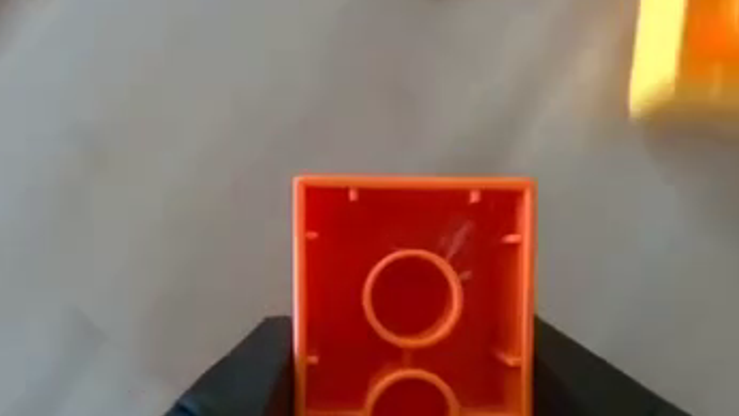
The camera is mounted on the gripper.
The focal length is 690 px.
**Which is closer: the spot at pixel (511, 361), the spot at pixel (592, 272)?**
the spot at pixel (511, 361)

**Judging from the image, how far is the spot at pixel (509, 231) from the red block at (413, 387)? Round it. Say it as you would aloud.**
one inch

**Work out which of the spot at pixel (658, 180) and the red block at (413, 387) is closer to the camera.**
the red block at (413, 387)

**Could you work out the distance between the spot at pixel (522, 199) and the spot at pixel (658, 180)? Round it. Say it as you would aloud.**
two inches

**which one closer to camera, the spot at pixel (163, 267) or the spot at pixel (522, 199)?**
the spot at pixel (522, 199)

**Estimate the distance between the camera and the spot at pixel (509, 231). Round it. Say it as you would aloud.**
four inches

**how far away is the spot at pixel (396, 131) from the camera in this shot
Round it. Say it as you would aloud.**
five inches

